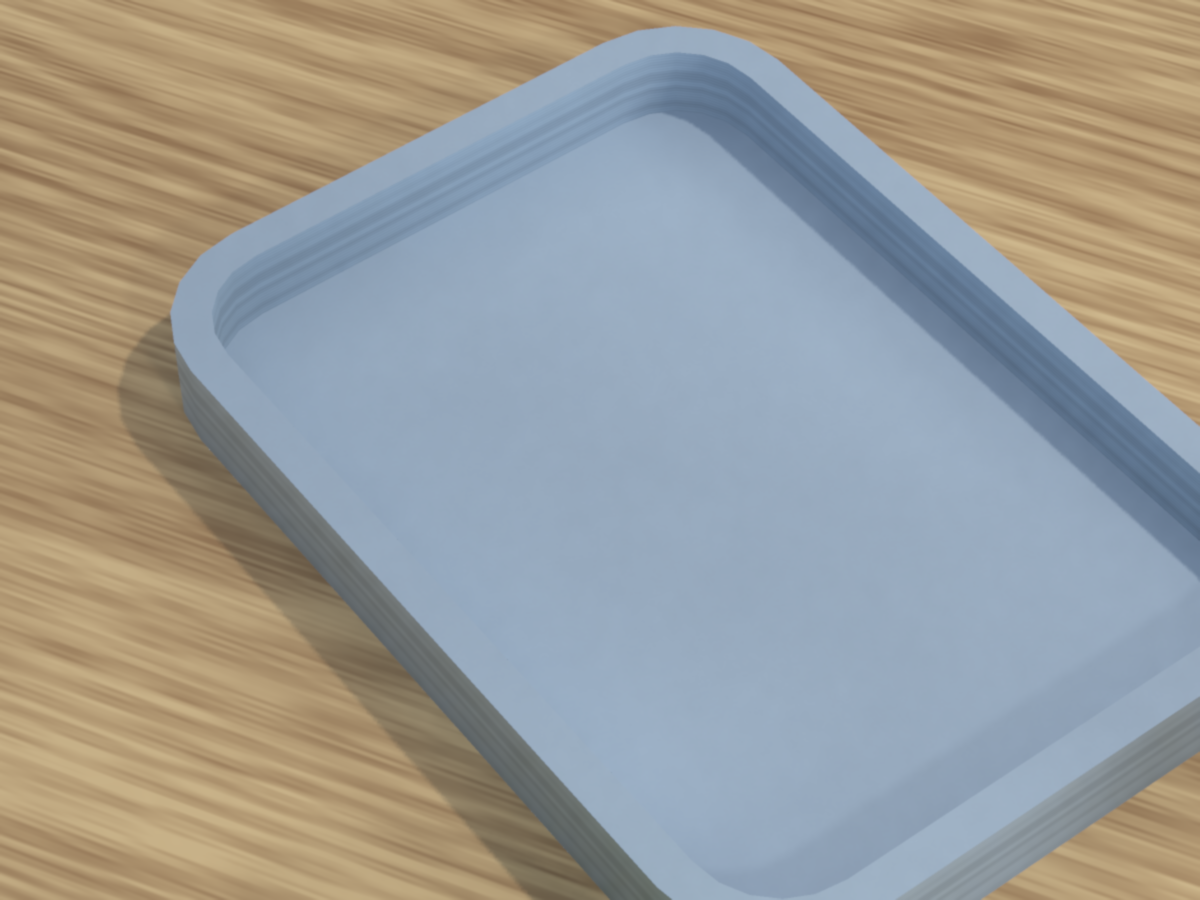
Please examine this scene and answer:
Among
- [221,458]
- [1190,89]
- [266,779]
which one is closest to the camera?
[266,779]

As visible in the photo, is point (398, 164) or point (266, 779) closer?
point (266, 779)

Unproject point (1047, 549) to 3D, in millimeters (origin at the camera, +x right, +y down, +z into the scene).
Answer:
(78, 17, 577)

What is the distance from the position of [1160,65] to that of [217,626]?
22.6cm

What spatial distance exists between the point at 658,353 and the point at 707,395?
1.3 centimetres

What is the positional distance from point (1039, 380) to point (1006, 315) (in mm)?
13

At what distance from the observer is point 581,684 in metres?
0.558

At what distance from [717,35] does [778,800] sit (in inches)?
6.60

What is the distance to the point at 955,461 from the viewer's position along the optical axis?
0.590m

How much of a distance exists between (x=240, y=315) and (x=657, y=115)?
0.096m

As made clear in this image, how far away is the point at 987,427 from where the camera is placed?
0.595m

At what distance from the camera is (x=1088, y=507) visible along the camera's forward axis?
0.584 meters

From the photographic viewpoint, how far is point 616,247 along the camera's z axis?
624 mm

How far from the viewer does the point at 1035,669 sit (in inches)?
22.07

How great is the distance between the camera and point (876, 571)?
0.574m

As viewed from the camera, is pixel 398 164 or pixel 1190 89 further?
pixel 1190 89

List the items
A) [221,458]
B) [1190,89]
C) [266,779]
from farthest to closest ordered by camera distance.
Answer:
1. [1190,89]
2. [221,458]
3. [266,779]

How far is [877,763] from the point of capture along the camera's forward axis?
1.798 feet

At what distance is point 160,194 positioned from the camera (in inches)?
25.09

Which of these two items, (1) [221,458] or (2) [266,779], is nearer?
(2) [266,779]

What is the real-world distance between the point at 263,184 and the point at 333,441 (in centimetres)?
7.0

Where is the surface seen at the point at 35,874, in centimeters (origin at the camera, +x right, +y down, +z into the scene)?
(-9.1, 6.9, 53.7)

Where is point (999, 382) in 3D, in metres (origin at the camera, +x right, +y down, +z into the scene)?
(0.072, -0.012, 0.602)
